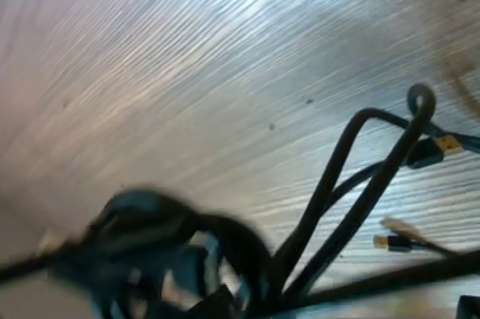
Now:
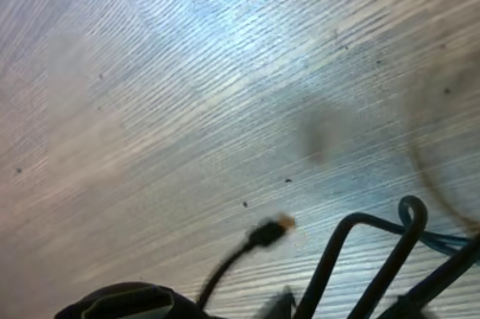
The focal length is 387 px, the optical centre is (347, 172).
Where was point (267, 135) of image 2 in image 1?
[287, 56]
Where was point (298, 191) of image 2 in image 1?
[319, 112]
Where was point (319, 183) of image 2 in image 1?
[339, 102]
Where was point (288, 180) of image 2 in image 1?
[309, 101]
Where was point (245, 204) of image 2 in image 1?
[271, 127]
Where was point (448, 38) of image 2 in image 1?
out of view
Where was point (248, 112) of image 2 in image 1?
[268, 33]
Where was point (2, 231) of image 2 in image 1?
[61, 162]
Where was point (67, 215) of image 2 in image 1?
[113, 144]
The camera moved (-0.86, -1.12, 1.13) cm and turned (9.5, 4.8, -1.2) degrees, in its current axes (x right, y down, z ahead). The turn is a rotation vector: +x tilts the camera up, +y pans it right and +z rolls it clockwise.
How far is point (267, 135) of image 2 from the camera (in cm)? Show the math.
Same point in image 1: (287, 56)
Lens distortion: small
Without the rotation = (287, 56) rotated by (-9.5, -4.8, 1.2) degrees = (258, 120)
Shift in y = 120 - 135 = -15 px
Pixels from centre = 120 - 172 = -52 px
Depth = (focal length × move down - pixels from centre × move ahead) / shift = (387 × (-1.12) - (-52) × 1.13) / (-15) = (-433.44 - (-58.76)) / (-15) = -374.68 / (-15) = 25.0 cm
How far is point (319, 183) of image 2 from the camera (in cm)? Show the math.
Same point in image 1: (339, 102)
Lens distortion: small
Without the rotation = (339, 102) rotated by (-9.5, -4.8, 1.2) degrees = (308, 166)
Shift in y = 166 - 183 = -17 px
Pixels from centre = 166 - 172 = -6 px
Depth = (focal length × move down - pixels from centre × move ahead) / shift = (387 × (-1.12) - (-6) × 1.13) / (-17) = (-433.44 - (-6.78)) / (-17) = -426.66 / (-17) = 25.1 cm
